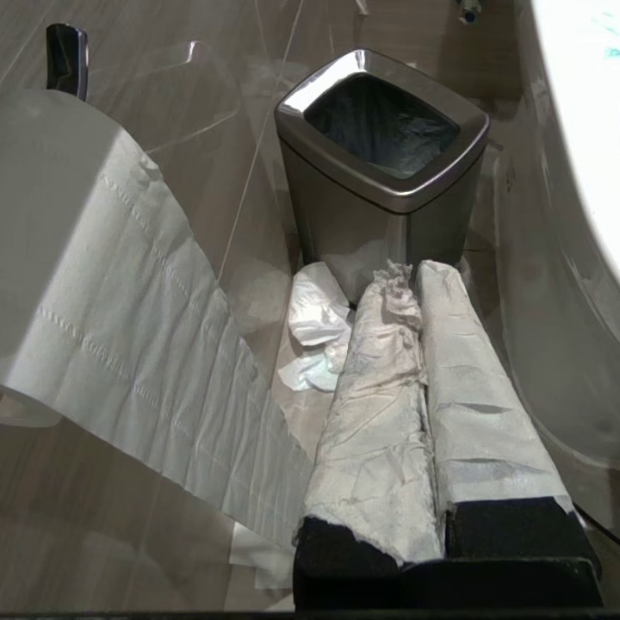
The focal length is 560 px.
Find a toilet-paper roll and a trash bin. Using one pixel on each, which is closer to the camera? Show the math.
Toilet-paper roll: at (48, 298), depth ≈ 17.8 cm
Trash bin: at (381, 132), depth ≈ 76.1 cm
Depths: 17.8 < 76.1
Closer to the camera: toilet-paper roll
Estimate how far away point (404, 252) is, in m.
0.68
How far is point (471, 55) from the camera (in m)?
1.02
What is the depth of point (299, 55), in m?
0.80
